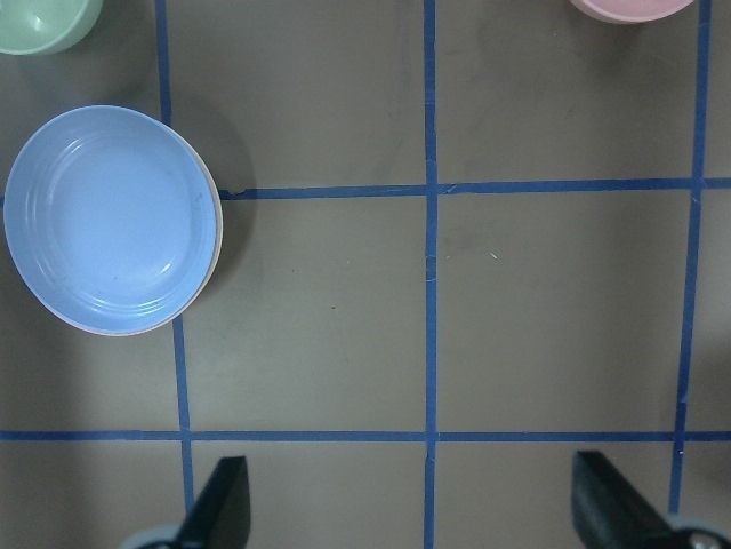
The real-world width of the blue plate near <112, 206> is close to 20.0 centimetres.
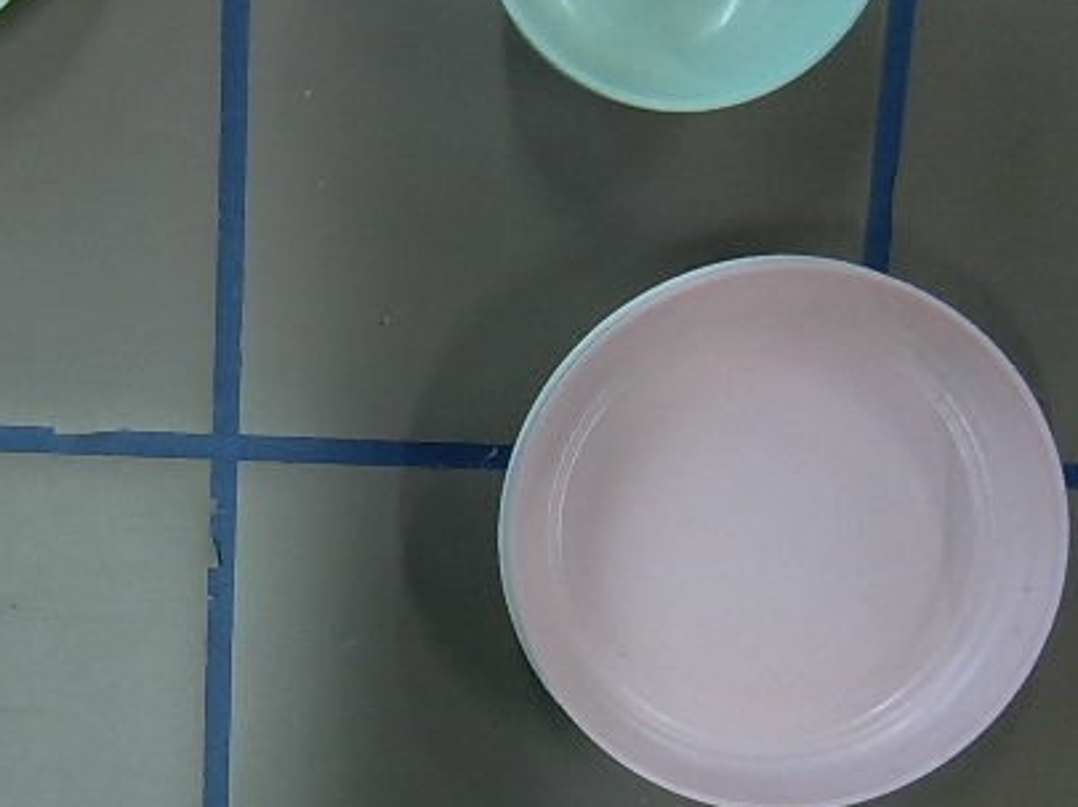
The real-world width of the pink plate near <786, 504> is close to 19.9 centimetres.
